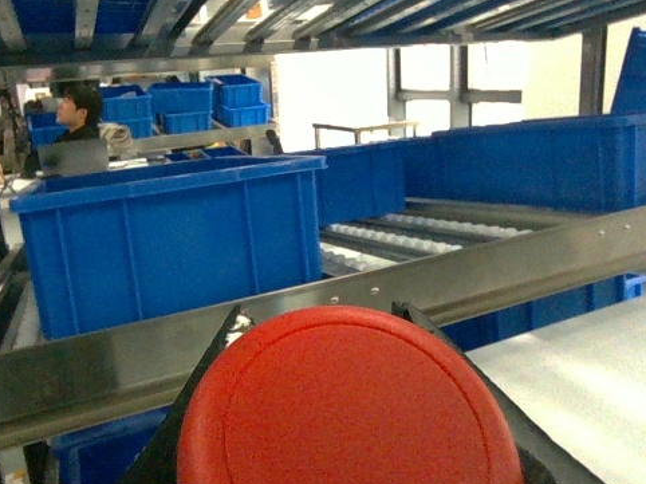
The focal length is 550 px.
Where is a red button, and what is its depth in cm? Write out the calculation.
Location: (333, 409)
Opposite edges: (188, 408), (499, 408)
Size in the image = 499 - 188 = 311 px
True size ~ 3.6 cm
Depth = focal length * true size / size in the image = 550 * 3.6 / 311 = 6.4 cm
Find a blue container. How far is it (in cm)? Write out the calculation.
Location: (126, 246)
Opposite edges: (29, 264), (315, 201)
Size in the image = sqrt((315 - 29)**2 + (264 - 201)**2) = 293 px
True size ~ 32.1 cm
Depth = focal length * true size / size in the image = 550 * 32.1 / 293 = 60.3 cm
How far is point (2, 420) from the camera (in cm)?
53.8
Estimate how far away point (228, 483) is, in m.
0.063
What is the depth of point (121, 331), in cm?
55.6
